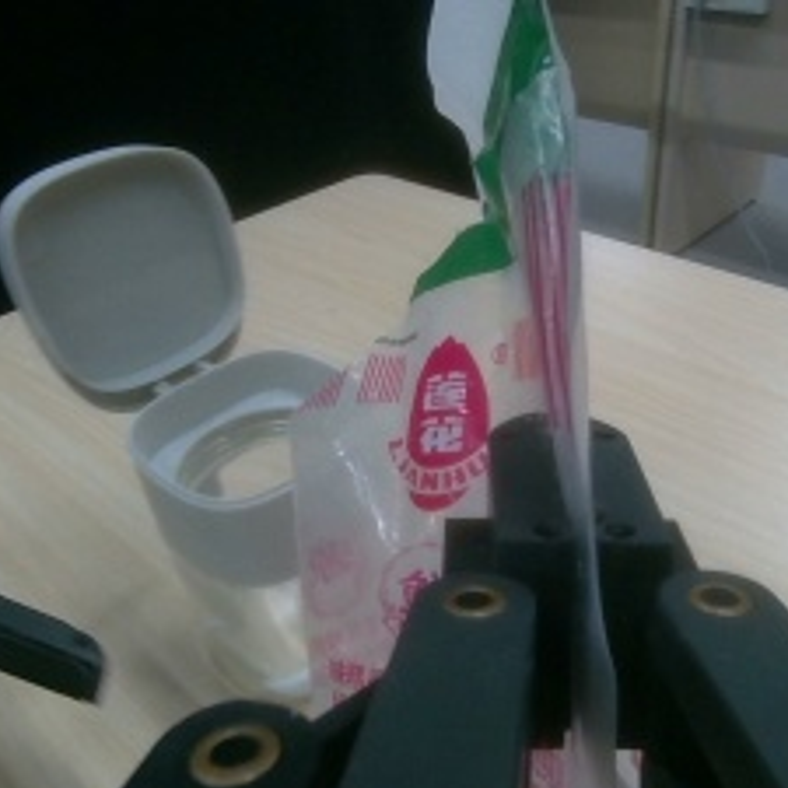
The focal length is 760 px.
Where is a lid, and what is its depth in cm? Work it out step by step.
Location: (117, 250)
Endpoints: (86, 155), (162, 381)
Size in pixels = sqrt((162 - 86)^2 + (381 - 155)^2) = 238 px
Physical size ≈ 7.7 cm
Depth = focal length * physical size / size in pixels = 760 * 7.7 / 238 = 24.6 cm
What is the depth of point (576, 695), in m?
0.080
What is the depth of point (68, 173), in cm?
22.7
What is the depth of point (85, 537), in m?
0.355
